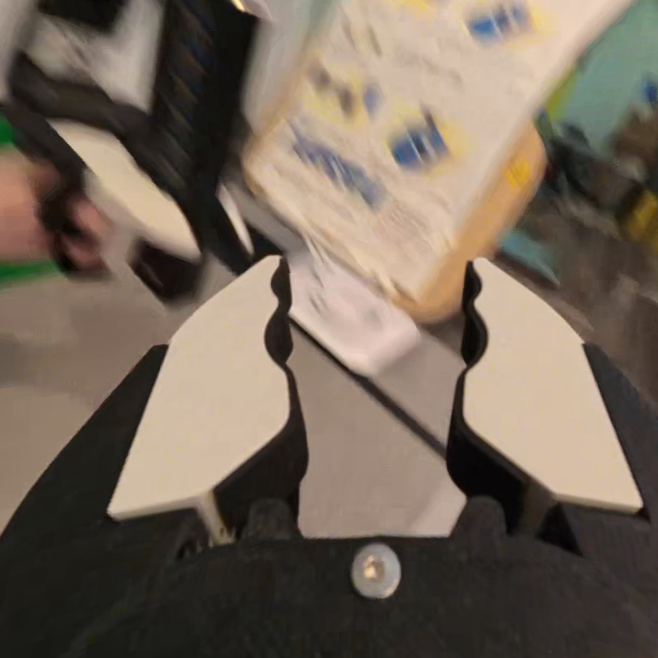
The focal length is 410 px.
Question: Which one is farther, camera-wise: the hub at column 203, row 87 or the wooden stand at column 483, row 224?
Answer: The wooden stand, I'd say.

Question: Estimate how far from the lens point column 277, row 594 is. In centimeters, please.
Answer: The camera is 5.3 centimeters from point column 277, row 594.

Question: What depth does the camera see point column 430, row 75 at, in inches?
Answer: That's 16.3 inches.

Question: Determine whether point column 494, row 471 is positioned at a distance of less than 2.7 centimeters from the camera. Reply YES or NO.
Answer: NO

